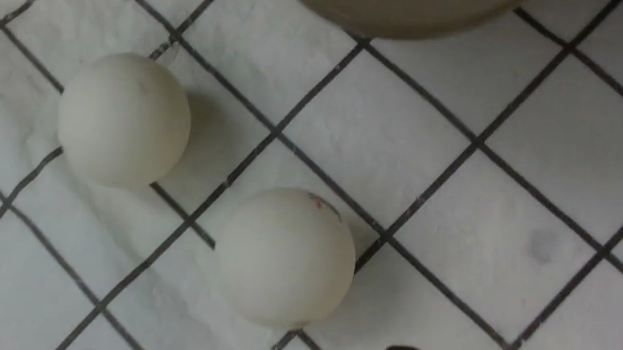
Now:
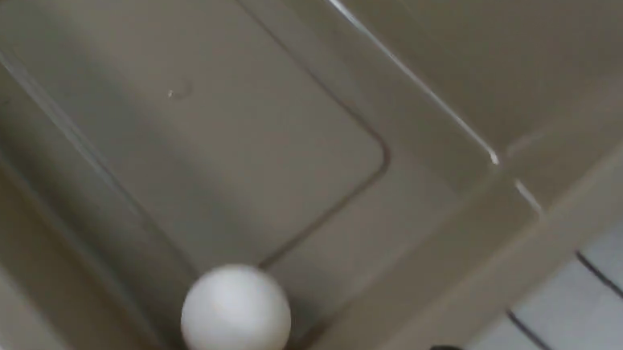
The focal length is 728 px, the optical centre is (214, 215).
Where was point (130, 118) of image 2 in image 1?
out of view
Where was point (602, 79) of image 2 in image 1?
out of view
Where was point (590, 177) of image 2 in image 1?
out of view
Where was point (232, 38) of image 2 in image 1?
out of view
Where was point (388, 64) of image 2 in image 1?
out of view
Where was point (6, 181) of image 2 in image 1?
out of view
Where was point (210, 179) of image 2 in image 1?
out of view
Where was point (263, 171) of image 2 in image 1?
out of view
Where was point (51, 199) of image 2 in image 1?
out of view
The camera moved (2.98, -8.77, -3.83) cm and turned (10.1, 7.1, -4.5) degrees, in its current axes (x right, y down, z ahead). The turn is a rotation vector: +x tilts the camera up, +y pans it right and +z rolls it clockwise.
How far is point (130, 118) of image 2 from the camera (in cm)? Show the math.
Same point in image 1: out of view, so can't triangulate
Estimated depth ≈ 31.2 cm
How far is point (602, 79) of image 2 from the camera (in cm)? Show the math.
Same point in image 1: out of view, so can't triangulate
Estimated depth ≈ 24.6 cm
